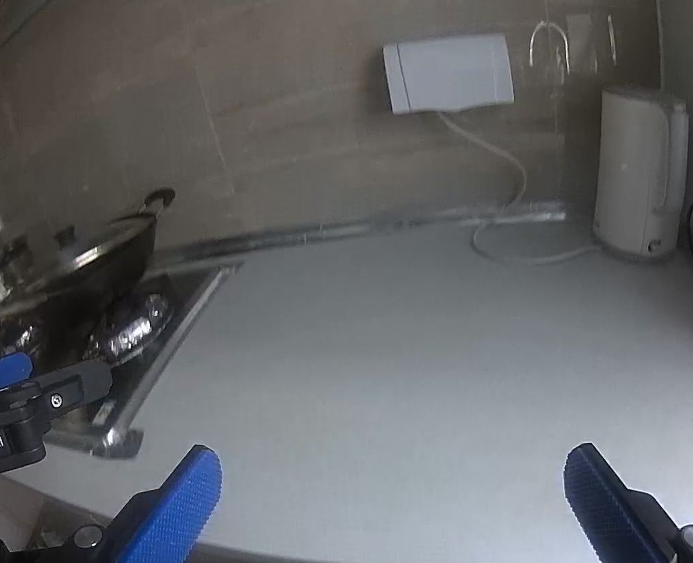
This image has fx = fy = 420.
- Need the closer of the surface at (85,330) and the surface at (492,524) to the camera.
A: the surface at (492,524) B: the surface at (85,330)
- A: the surface at (492,524)
- Let me know the depth of the surface at (108,559).
A: 9 centimetres B: 6 centimetres
- B: 6 centimetres
- Range to the surface at (591,393)?
A: 35 centimetres B: 71 centimetres C: 17 centimetres D: 145 centimetres
- A: 35 centimetres
